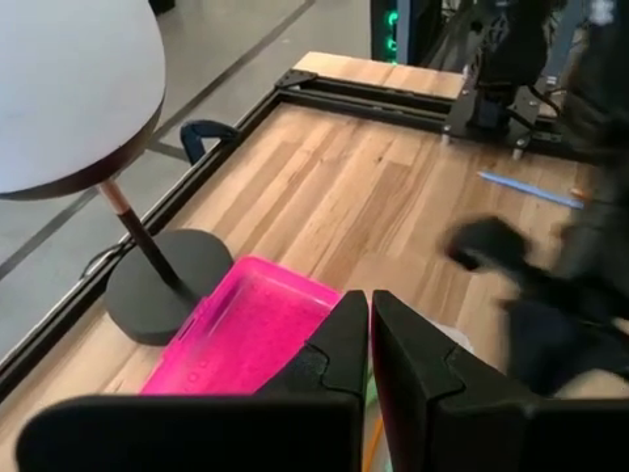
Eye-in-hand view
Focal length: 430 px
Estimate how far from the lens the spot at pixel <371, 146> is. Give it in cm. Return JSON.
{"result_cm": 68.5}
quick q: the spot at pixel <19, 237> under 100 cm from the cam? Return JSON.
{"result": false}
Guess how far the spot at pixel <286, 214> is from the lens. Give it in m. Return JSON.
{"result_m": 0.604}
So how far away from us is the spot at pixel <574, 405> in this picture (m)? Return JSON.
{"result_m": 0.034}
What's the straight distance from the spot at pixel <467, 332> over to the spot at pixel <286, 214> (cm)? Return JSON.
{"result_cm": 28.9}
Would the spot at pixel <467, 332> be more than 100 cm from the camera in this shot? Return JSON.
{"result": false}
